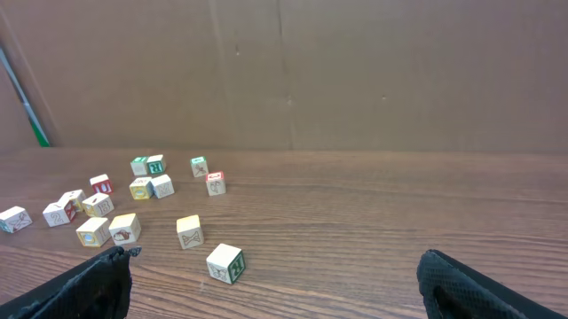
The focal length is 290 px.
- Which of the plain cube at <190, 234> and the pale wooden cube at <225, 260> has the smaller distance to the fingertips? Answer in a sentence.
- Between the plain cube at <190, 234> and the pale wooden cube at <225, 260>, the closer to the fingers is the pale wooden cube.
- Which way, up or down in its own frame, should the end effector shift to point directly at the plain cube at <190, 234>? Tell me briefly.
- Move the gripper down.
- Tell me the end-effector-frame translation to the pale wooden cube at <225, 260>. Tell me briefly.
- You'd move 6.3 cm left, 16.4 cm down and 17.1 cm forward.
